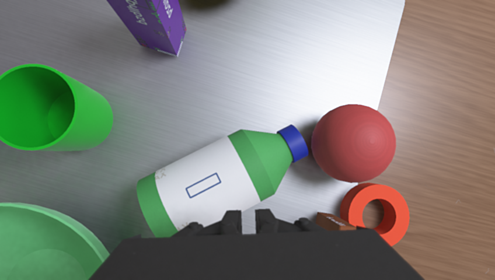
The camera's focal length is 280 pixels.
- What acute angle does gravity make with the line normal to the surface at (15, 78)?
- 90°
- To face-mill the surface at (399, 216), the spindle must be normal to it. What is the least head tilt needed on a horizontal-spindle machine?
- 89°
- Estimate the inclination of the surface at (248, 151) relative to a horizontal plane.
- 23°
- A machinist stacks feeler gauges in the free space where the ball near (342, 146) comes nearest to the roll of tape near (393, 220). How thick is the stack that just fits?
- 1.3 cm
